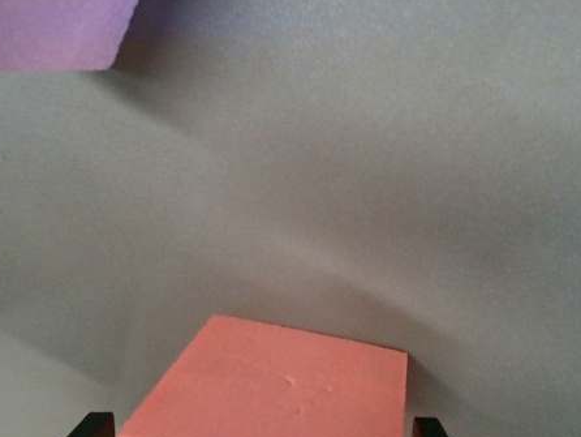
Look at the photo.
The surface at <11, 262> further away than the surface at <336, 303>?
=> yep
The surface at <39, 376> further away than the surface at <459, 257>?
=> yep
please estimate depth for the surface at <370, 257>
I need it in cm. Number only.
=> 14.4
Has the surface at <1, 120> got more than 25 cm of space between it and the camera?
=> nope
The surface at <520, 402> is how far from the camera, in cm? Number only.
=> 14.6
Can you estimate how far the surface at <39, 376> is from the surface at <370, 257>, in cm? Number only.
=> 13.4
